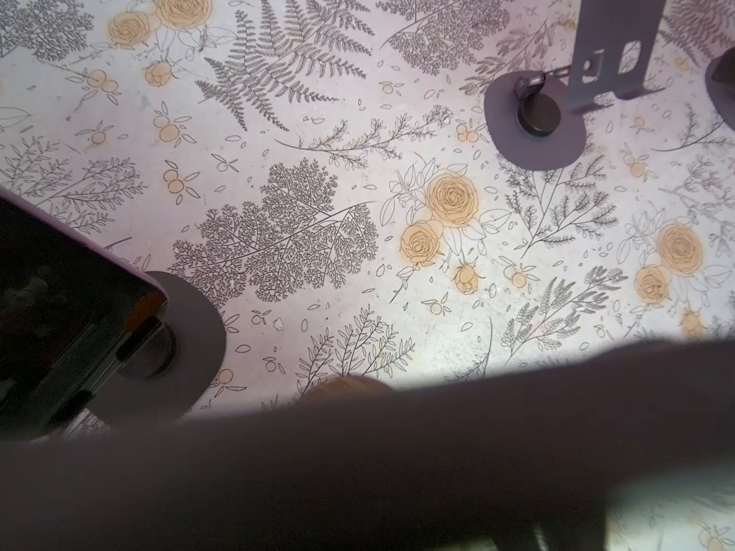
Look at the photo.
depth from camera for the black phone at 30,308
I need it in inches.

4.1

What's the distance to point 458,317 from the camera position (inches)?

8.1

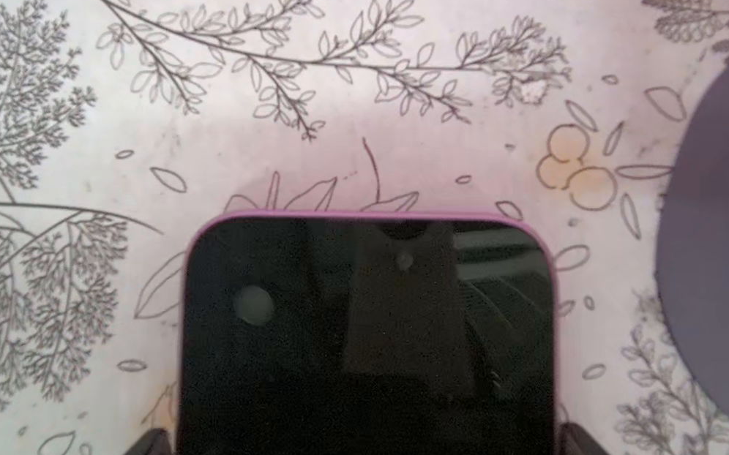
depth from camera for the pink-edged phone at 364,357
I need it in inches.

3.8

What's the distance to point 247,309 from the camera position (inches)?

3.9

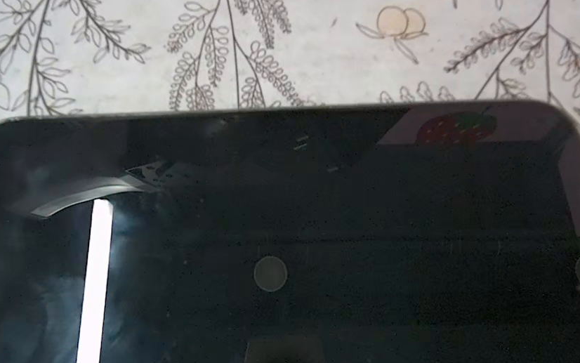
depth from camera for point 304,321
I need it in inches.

4.0

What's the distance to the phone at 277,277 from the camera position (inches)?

4.1

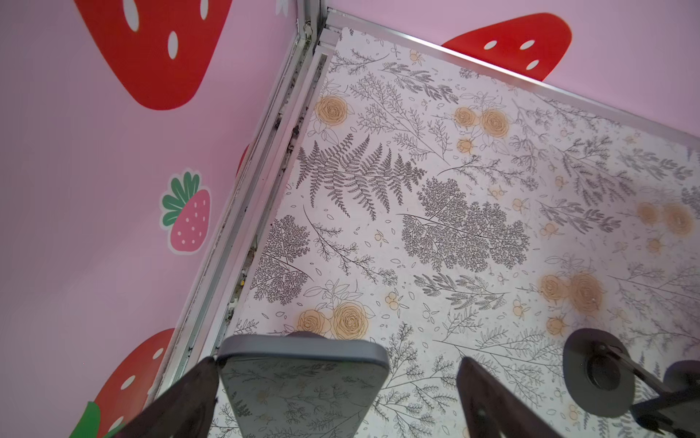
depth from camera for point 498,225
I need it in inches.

11.7

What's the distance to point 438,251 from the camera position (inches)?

11.2

